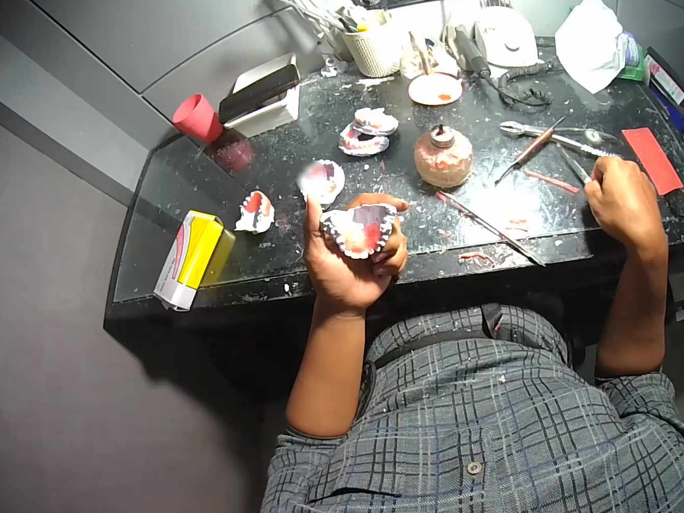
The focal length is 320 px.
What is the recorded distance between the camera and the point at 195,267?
18.00 inches

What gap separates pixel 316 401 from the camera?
0.368 m

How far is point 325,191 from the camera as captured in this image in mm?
418

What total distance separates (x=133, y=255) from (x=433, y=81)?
64.7 centimetres

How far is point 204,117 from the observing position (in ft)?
1.807

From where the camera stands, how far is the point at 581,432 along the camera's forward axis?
16.8 centimetres

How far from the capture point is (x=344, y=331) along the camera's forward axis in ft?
1.180

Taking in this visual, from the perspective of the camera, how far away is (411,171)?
0.416 m

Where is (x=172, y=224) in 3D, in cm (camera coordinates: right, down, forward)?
(-33.7, -6.9, 55.9)

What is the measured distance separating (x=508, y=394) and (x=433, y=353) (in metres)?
0.105

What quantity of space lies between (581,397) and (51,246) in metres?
0.918

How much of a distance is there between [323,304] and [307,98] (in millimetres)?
421

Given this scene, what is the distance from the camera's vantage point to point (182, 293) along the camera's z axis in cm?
44.5

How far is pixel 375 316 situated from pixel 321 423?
0.194m

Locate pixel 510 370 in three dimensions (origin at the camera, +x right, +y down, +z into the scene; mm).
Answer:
(179, 116, 280)

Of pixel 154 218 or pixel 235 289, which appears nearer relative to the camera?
pixel 235 289

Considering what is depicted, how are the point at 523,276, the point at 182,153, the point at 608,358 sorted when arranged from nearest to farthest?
1. the point at 608,358
2. the point at 523,276
3. the point at 182,153

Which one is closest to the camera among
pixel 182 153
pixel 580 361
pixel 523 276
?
pixel 523 276

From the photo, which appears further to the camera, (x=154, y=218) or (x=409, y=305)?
(x=154, y=218)

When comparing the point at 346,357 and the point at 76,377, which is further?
the point at 76,377

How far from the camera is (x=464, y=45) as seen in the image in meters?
0.429

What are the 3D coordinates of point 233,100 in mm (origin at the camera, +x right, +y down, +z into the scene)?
(-204, -303, 525)

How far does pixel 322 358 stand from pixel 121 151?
716 millimetres
